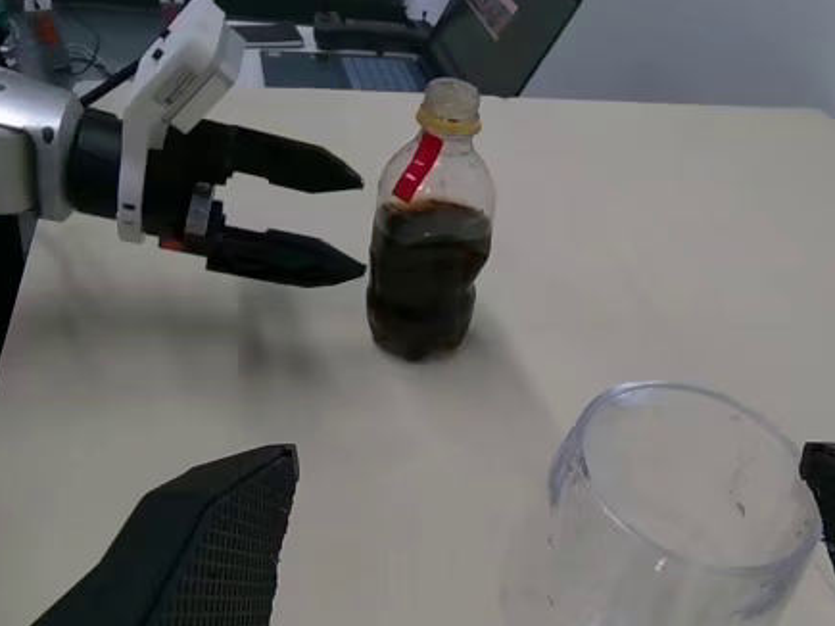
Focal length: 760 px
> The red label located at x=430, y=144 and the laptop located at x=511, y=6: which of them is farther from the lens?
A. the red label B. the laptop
B.
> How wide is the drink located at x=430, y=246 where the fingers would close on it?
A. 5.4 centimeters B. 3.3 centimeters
A.
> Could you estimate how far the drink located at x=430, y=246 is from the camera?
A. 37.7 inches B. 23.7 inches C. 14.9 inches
C.
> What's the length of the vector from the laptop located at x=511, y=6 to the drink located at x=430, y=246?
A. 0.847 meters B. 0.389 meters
A.
